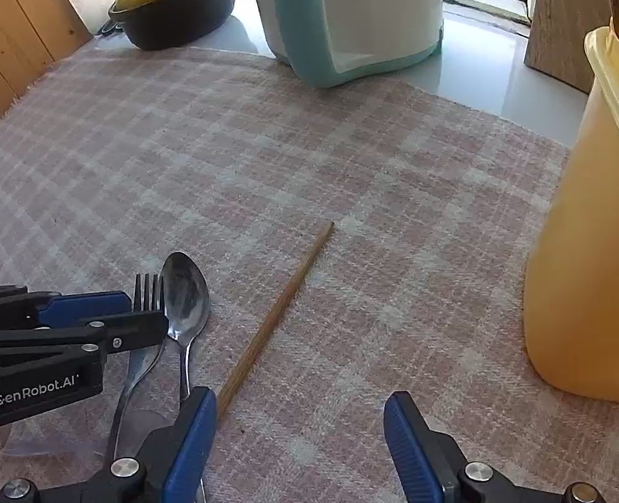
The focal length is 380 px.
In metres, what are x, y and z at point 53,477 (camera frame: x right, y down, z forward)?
(-0.155, 0.132, 0.161)

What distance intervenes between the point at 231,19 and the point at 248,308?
416 millimetres

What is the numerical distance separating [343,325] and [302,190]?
95 millimetres

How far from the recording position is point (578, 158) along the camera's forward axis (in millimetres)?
114

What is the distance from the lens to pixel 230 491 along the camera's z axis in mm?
152

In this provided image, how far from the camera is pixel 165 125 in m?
0.311

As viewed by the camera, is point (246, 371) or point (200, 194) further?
point (200, 194)

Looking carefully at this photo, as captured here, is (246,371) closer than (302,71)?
Yes

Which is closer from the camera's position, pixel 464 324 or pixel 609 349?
pixel 609 349

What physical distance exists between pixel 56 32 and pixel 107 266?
56.6 cm

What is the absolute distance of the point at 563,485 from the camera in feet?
0.416

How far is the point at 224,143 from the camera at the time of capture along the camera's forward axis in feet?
0.920

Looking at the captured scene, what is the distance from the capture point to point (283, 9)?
0.708 ft

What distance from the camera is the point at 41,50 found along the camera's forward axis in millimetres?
478

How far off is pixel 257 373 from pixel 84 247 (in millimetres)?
172

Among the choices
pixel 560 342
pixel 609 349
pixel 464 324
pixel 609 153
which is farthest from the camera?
pixel 464 324

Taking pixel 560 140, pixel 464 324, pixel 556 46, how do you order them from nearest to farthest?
pixel 464 324 → pixel 560 140 → pixel 556 46

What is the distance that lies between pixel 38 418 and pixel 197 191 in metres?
0.191

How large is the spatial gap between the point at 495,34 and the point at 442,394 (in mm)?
389

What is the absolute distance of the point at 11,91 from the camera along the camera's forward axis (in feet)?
1.524

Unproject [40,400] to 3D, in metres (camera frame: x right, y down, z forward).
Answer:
(-0.093, 0.049, 0.100)

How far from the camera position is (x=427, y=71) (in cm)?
30.2

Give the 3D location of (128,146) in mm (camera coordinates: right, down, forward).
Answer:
(-159, -98, 306)
